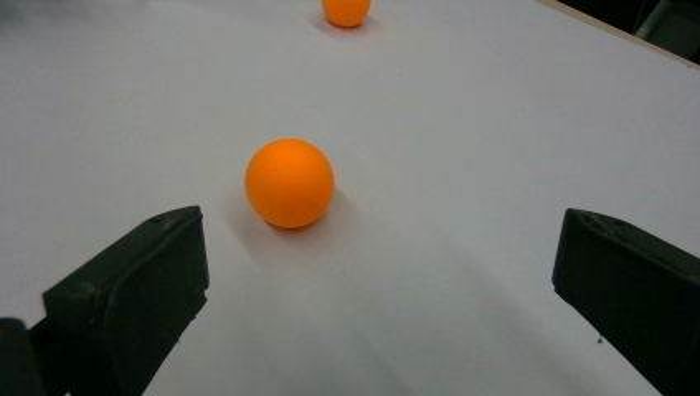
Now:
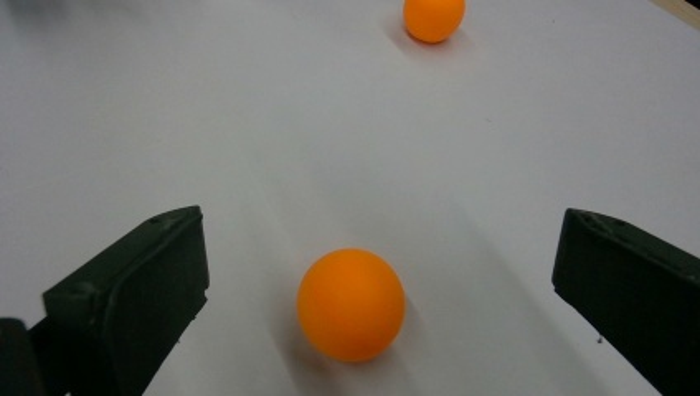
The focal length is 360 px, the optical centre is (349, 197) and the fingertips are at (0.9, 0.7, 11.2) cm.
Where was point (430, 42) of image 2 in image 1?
[347, 26]
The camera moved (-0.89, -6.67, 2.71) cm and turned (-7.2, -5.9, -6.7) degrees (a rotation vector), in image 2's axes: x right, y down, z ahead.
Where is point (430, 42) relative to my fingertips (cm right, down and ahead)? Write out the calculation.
Match in image 1: (347, 26)
Lens distortion: small
Corrected for the turn = (347, 26) rotated by (7.2, 5.9, 6.7) degrees = (410, -32)
Shift in y = -32 - 42 = -74 px
Pixels from centre = -32 - 197 = -229 px
Depth = (focal length · move down - pixels from centre · move ahead) / shift = (360 · (-6.67) - (-229) · 2.71) / (-74) = (-2401.2 - (-620.59)) / (-74) = -1780.61 / (-74) = 24.1 cm
Right of the camera = (x - centre x) · depth / focal length = (430 - 349) · 24.1 / 360 = 5.4 cm
Down from the camera = (y - centre y) · depth / focal length = (42 - 197) · 24.1 / 360 = -10.4 cm
From the fingertips = (right, down, depth) - fingertips = (5.4, -10.4, 24.1) - (0.9, 0.7, 11.2) = (4.5, -11.1, 12.9) cm
Between the fingers? no
